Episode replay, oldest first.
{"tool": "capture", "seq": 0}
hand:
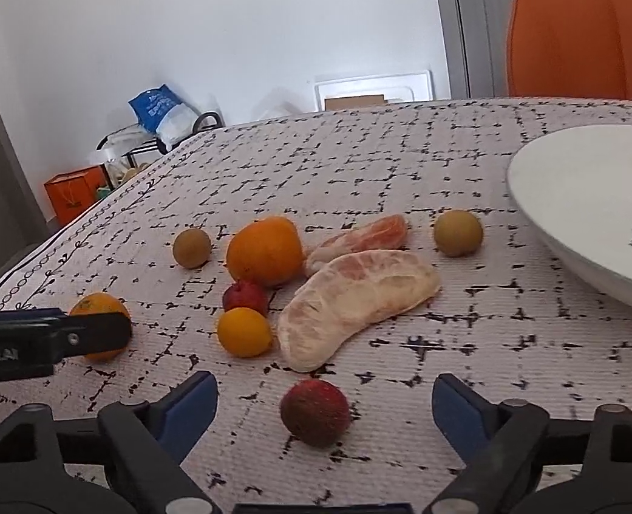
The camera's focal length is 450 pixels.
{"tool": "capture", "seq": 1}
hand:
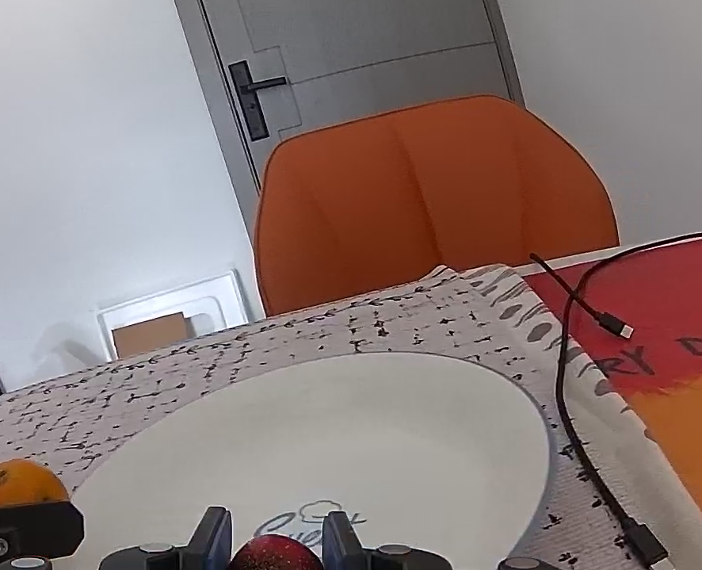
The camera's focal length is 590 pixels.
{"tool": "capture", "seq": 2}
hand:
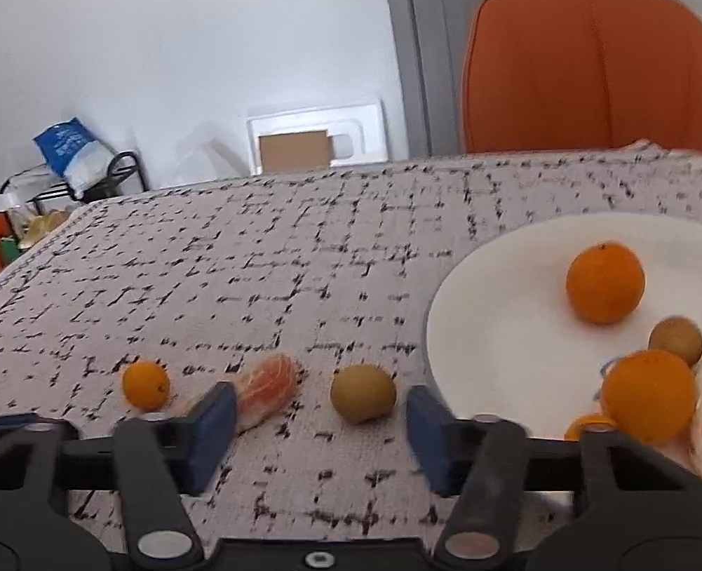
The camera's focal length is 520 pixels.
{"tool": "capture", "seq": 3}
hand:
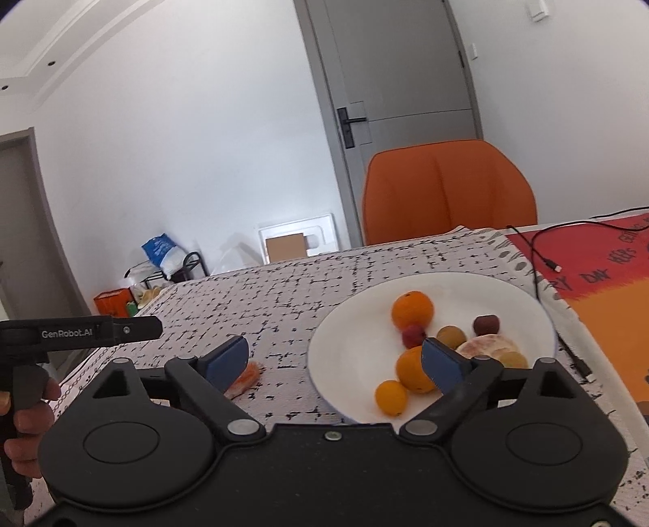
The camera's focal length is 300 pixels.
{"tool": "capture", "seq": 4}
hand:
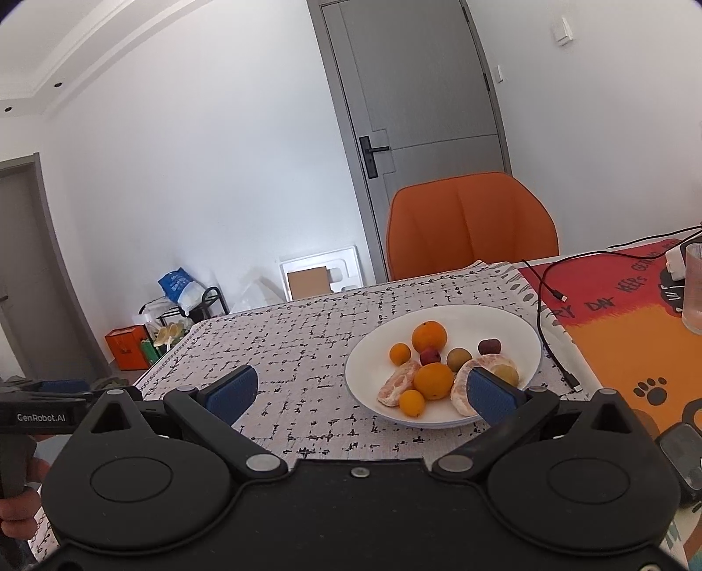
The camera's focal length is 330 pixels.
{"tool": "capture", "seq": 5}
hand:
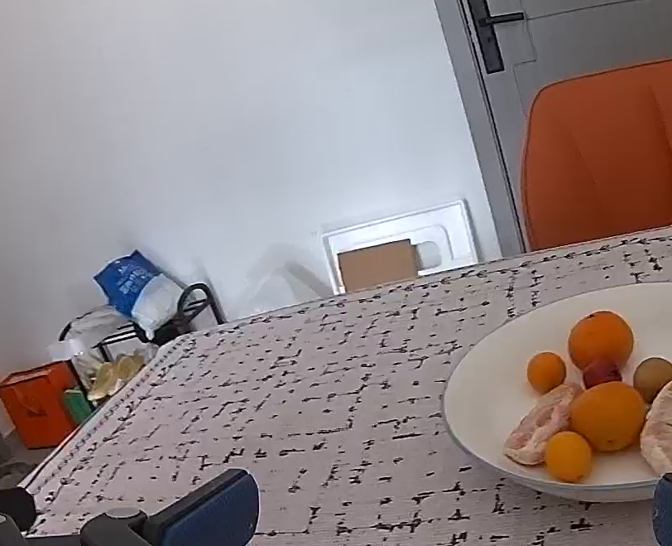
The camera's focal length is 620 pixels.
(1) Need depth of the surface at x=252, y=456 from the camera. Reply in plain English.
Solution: It's about 421 mm away.
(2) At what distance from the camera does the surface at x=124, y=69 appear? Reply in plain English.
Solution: 1988 mm or so.
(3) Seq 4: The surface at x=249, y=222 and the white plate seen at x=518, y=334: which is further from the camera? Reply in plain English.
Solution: I'd go with the surface at x=249, y=222.
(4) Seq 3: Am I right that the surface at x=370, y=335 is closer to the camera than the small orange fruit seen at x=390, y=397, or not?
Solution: no
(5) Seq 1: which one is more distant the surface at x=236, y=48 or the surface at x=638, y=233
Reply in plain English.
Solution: Looks like the surface at x=236, y=48.
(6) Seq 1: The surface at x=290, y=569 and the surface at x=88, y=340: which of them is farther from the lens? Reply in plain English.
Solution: The surface at x=88, y=340 is further away.
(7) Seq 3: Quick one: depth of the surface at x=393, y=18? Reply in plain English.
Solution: Depth: 1248 mm.
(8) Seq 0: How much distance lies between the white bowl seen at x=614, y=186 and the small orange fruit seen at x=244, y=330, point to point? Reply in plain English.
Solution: It comes to 247 mm.
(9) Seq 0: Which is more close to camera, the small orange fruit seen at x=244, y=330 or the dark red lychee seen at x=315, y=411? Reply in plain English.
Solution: The dark red lychee sits closer.
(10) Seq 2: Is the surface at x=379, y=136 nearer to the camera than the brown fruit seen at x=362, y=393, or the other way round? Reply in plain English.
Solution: Should be the brown fruit seen at x=362, y=393.
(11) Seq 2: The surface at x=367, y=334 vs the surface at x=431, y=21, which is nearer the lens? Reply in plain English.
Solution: The surface at x=367, y=334 is closer.
